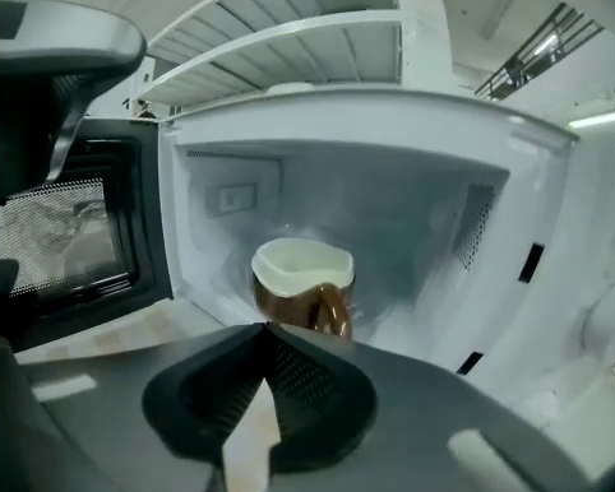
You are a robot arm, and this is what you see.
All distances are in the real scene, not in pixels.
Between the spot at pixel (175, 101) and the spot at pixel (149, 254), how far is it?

I get 181.4cm.

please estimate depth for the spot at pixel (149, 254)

About 18.9cm from the camera.

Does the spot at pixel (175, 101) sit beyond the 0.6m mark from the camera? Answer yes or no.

Yes

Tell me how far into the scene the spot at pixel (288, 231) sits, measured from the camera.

It's 46.9cm away.

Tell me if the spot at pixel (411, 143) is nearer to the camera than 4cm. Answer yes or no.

No

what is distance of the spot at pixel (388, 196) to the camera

Depth: 37.1cm.

